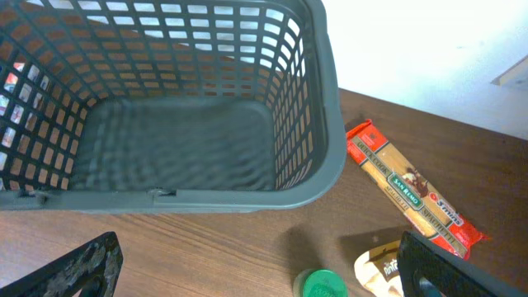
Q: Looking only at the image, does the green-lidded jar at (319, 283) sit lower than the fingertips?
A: yes
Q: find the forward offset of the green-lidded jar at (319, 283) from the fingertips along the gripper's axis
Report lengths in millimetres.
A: 198
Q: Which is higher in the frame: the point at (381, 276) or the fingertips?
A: the fingertips
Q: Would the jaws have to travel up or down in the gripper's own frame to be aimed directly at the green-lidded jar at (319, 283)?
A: down
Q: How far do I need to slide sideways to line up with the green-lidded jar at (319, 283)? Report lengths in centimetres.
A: right: 8.3
